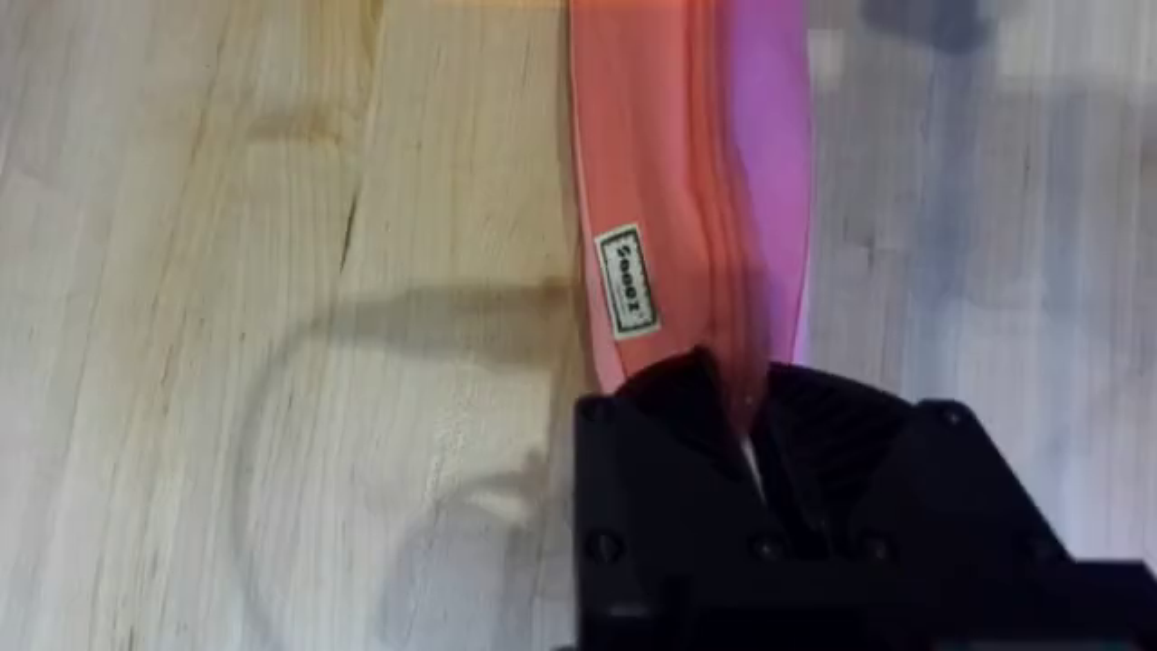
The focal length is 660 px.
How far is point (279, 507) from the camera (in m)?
0.250
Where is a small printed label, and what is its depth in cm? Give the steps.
Pixel: (620, 243)
Opposite edges: (614, 229), (638, 335)
Size in pixels = √((638 - 614)² + (335 - 229)²) = 109 px
True size ≈ 3.7 cm
Distance from the camera = focal length × true size / size in pixels = 660 × 3.7 / 109 = 22.4 cm
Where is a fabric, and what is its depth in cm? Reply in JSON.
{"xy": [689, 66], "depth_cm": 19.4}
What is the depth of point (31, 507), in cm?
24.7
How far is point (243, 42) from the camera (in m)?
0.268
